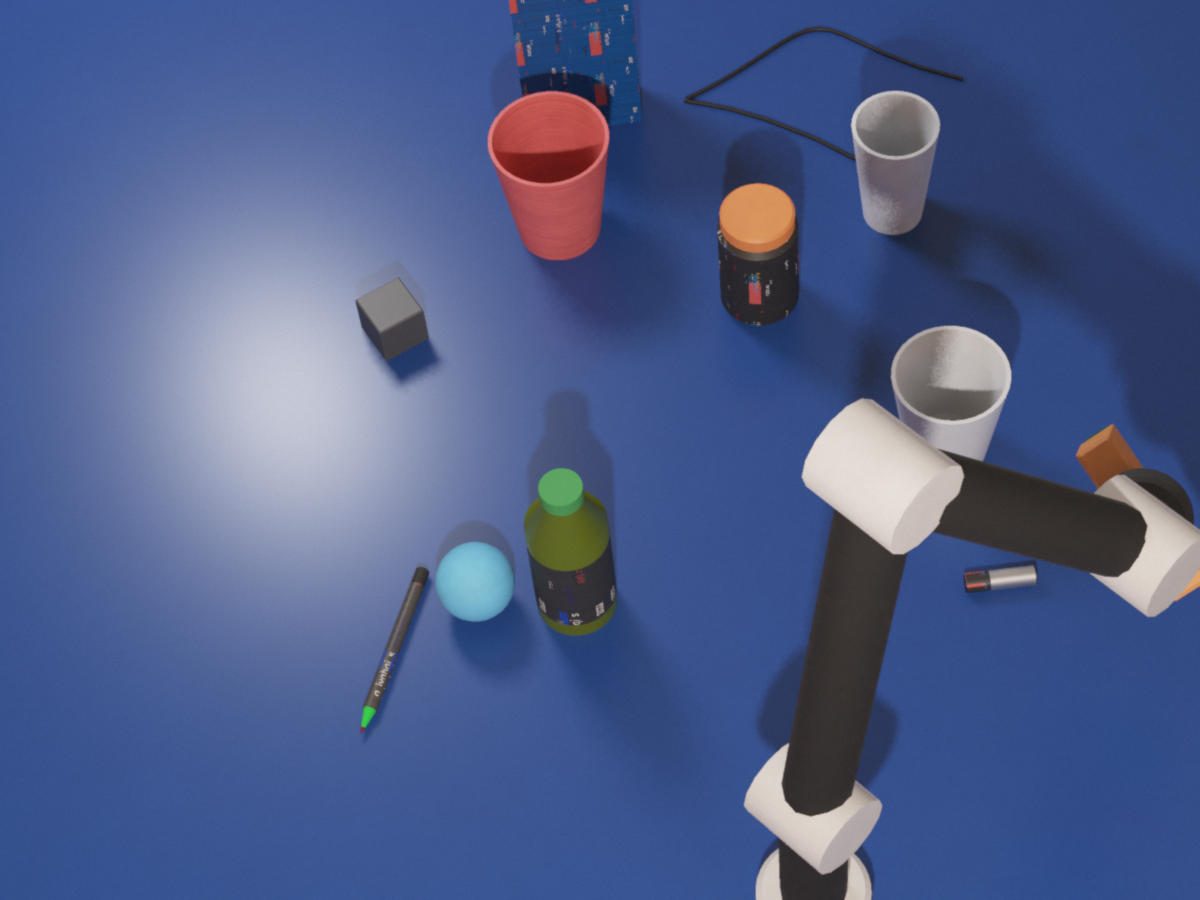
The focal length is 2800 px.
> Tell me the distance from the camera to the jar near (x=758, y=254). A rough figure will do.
2.1 m.
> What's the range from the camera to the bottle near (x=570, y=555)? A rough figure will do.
1.9 m.
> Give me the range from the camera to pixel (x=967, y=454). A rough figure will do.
2.0 m.
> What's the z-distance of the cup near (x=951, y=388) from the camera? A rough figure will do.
2.1 m.
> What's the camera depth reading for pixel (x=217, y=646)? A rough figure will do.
2.0 m.
